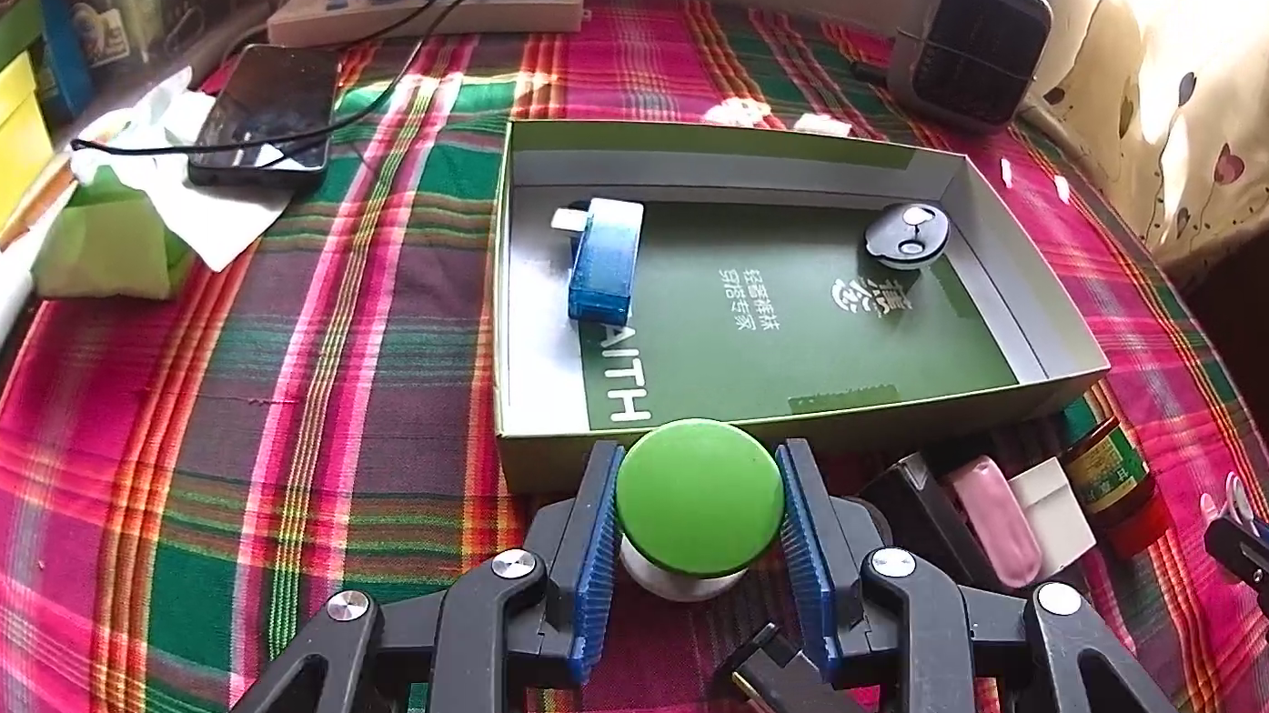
the green box @ (766, 323) depth from viewpoint	8.5 inches.
straight-line distance the green lid @ (699, 491) to the pink case @ (982, 491)	4.4 inches.
the cloth @ (326, 417) distance from the green box @ (766, 323)	6.5 inches.
distance camera to the pink case @ (982, 491)	6.3 inches.
gripper opening for the green lid @ (699, 491)	1.3 inches.
